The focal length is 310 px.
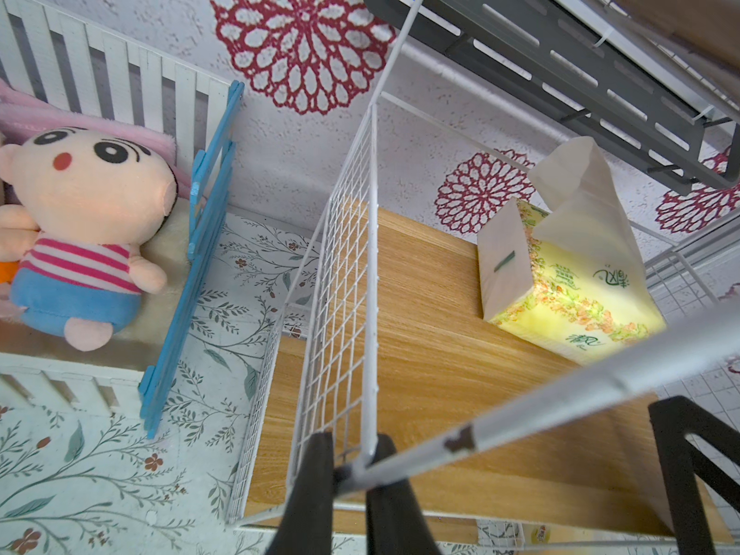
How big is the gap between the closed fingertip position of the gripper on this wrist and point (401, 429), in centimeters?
6.4

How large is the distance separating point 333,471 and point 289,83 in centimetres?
42.6

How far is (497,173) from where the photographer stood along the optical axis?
20.29 inches

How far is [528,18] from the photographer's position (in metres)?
0.296

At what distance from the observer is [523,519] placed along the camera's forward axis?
15.4 centimetres

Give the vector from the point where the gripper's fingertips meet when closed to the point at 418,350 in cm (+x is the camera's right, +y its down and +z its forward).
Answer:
(3.2, -0.9, 9.1)

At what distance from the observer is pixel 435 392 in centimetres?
17.5

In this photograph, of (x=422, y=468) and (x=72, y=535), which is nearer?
(x=422, y=468)

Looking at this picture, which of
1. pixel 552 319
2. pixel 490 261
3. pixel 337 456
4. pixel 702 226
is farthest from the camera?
pixel 702 226

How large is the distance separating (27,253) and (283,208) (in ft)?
1.101

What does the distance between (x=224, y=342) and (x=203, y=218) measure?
0.498ft

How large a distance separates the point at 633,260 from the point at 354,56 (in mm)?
347

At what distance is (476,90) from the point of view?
413 millimetres

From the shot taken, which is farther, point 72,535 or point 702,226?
point 702,226

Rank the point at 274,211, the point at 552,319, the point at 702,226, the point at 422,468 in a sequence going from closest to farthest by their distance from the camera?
the point at 422,468, the point at 552,319, the point at 274,211, the point at 702,226

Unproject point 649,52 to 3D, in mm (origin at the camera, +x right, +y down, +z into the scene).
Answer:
(303, -229, 347)

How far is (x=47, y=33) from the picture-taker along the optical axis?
0.882 feet

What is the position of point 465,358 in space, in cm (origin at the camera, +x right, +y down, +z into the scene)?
(5.9, 4.7, 19.7)

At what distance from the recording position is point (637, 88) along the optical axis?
352 mm

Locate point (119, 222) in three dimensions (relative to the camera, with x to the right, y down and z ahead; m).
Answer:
(-0.208, -0.043, 0.251)

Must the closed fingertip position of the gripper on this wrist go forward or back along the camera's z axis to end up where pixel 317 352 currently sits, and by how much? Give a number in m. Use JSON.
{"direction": "forward", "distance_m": 0.060}

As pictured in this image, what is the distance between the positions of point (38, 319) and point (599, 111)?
1.737 ft

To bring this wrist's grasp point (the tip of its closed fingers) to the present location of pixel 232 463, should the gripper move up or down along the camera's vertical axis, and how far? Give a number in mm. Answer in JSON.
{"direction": "down", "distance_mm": 133}

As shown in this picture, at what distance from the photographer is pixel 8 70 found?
0.291 meters

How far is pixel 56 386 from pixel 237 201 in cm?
34.4

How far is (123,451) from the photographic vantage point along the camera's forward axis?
0.949ft

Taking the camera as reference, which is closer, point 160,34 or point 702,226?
point 160,34
